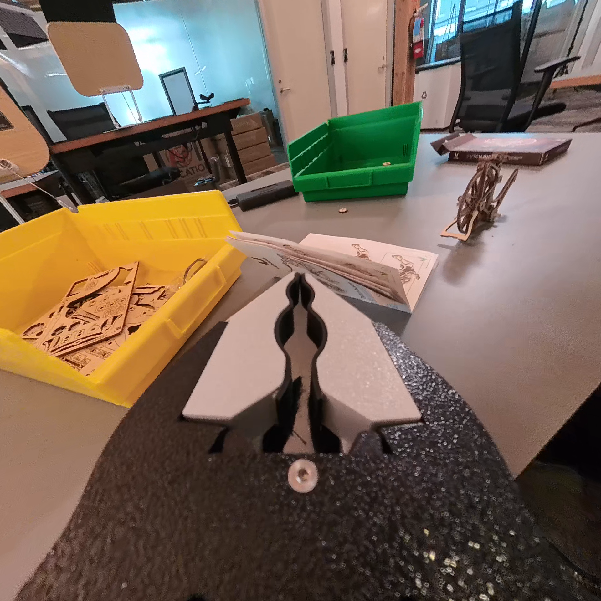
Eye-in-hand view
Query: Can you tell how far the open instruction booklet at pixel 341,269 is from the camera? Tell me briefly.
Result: Roughly 16.7 cm.
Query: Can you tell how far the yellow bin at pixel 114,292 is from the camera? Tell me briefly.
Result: Roughly 31.6 cm.
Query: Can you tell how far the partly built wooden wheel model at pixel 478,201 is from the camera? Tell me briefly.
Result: Roughly 27.8 cm.
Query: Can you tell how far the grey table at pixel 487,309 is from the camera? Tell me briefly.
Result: Roughly 21.0 cm.
